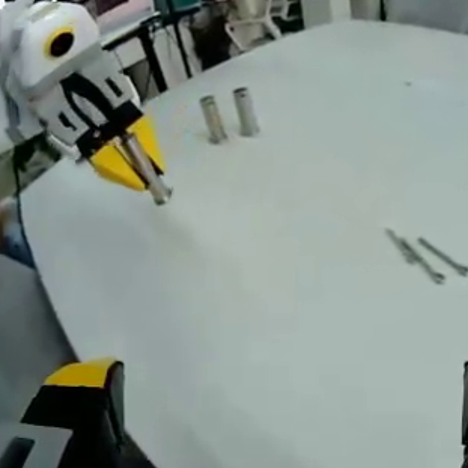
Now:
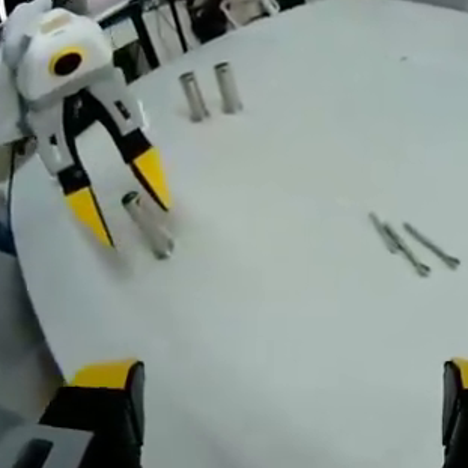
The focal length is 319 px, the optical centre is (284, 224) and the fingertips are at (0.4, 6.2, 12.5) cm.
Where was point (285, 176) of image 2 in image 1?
[304, 195]
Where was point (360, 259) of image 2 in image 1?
[377, 271]
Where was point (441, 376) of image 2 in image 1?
[462, 376]
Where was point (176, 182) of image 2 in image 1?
[194, 201]
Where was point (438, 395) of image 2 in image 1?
[458, 394]
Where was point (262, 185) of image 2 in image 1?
[283, 204]
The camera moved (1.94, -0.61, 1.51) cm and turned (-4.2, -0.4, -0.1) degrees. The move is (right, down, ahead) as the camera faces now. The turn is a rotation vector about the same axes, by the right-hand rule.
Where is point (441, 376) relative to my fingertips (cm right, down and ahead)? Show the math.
Match in image 1: (462, 376)
Lens distortion: too large to triangulate
Depth ≈ 15.3 cm
Right of the camera ≈ 9.1 cm
Down from the camera ≈ 8.8 cm
Offset = (right, down, depth) − fingertips = (9.1, 8.8, 15.3) − (0.4, 6.2, 12.5) = (8.7, 2.6, 2.8) cm
Between the fingers? no
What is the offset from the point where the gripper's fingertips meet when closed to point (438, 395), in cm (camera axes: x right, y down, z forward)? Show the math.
Match in image 1: (458, 394)
Lens distortion: too large to triangulate
Depth ≈ 14.6 cm
Right of the camera ≈ 8.7 cm
Down from the camera ≈ 9.6 cm
Offset = (right, down, depth) − fingertips = (8.7, 9.6, 14.6) − (0.4, 6.2, 12.5) = (8.3, 3.4, 2.1) cm
Between the fingers? no
